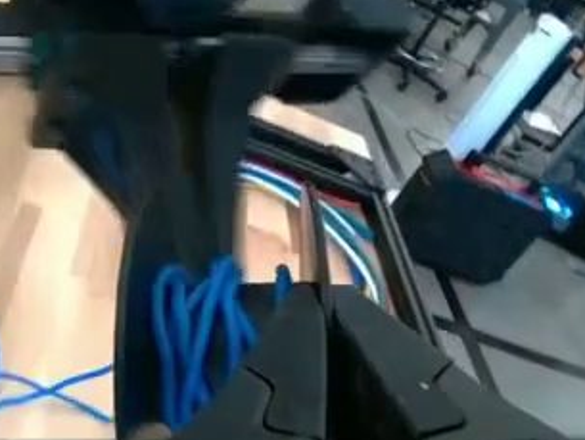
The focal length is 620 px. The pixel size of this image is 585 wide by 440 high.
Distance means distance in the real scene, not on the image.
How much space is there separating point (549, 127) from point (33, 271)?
145.53 inches

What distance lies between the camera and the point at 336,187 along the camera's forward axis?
2.072 ft

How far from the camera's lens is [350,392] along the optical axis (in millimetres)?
80

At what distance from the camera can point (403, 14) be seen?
22.8 cm

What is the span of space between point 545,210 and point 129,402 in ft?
7.521

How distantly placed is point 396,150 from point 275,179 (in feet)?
8.110

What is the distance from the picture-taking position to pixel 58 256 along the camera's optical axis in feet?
1.301

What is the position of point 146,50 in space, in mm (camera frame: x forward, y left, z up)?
(173, 42, 48)

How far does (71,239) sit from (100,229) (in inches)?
1.00

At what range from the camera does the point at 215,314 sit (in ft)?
0.393

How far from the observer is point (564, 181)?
3.375 m

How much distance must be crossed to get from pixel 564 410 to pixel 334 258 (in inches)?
70.38

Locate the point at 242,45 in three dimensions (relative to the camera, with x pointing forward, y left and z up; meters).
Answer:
(0.187, 0.015, 0.053)

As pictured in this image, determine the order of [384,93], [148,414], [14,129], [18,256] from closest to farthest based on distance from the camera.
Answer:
[148,414] < [18,256] < [14,129] < [384,93]

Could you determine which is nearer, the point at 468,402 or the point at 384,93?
the point at 468,402

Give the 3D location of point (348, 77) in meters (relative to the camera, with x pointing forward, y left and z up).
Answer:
(0.253, -0.022, 0.058)

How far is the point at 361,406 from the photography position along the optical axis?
0.249 ft

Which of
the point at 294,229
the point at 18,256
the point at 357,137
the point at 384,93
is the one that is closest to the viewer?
the point at 18,256

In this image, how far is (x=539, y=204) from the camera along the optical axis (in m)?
2.231

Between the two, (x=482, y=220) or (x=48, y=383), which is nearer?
(x=48, y=383)

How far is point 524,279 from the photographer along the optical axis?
2639 millimetres

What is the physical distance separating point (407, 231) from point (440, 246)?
6.02 inches

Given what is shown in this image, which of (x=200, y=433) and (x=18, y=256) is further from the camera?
(x=18, y=256)
